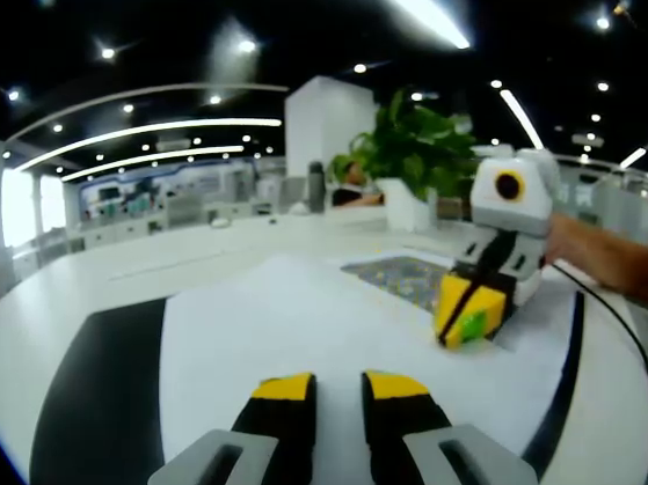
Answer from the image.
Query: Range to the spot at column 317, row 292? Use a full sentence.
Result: The distance between the lens and the spot at column 317, row 292 is 24.3 cm.
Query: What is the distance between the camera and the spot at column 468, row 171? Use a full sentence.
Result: In this image, the depth of the spot at column 468, row 171 is roughly 57.2 cm.
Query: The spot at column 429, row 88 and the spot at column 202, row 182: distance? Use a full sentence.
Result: Measured in 3D, the distance from the spot at column 429, row 88 to the spot at column 202, row 182 is 463.6 cm.
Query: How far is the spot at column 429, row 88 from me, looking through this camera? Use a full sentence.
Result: From where the picture was taken, the spot at column 429, row 88 is about 313.6 cm away.
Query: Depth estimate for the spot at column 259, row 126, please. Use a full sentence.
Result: As far as I can tell, the spot at column 259, row 126 is 507.4 cm from the camera.
